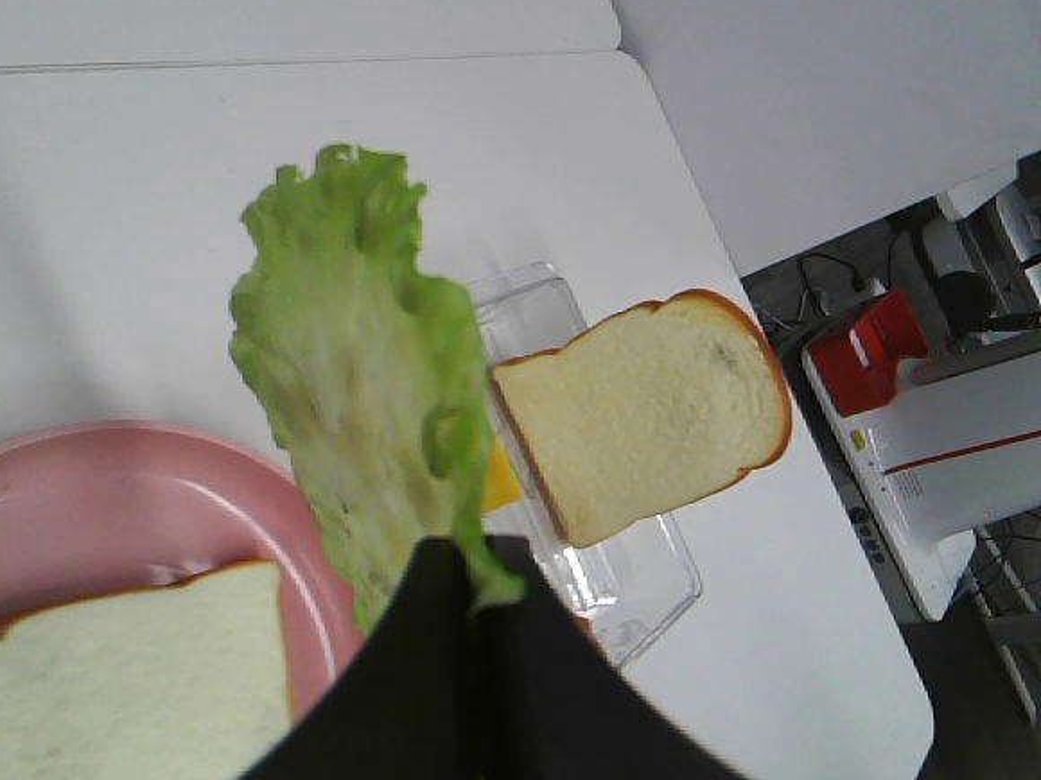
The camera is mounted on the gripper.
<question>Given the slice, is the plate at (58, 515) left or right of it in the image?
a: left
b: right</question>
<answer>a: left</answer>
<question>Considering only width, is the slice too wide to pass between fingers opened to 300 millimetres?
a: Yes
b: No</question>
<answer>b: No</answer>
